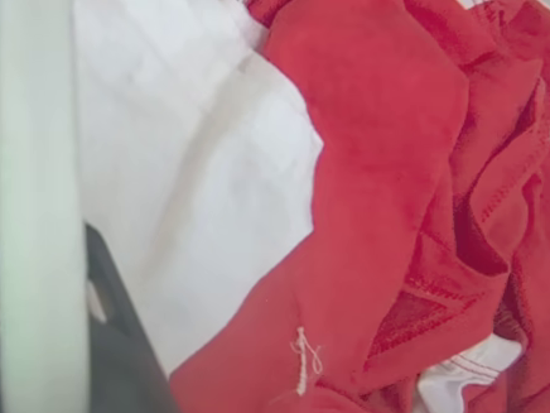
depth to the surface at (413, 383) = 282 mm
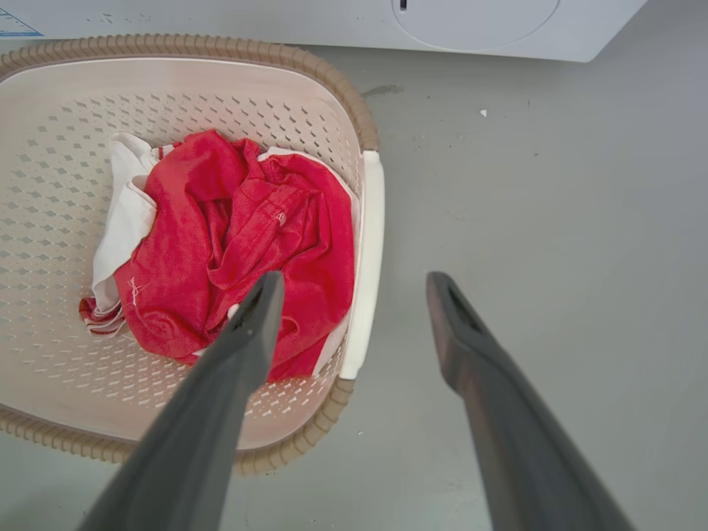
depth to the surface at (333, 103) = 219 mm
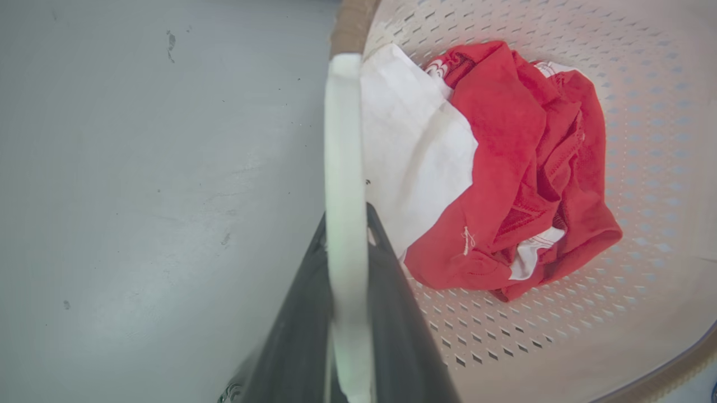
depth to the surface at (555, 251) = 253 mm
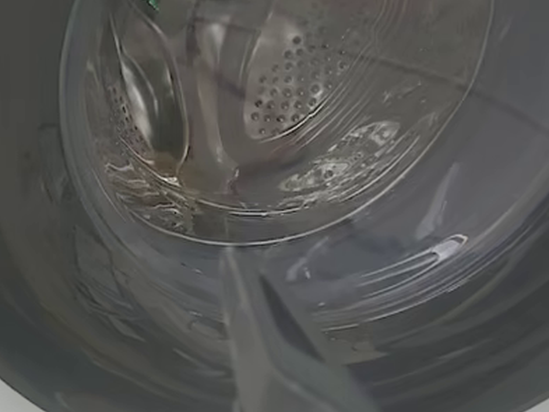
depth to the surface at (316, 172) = 489 mm
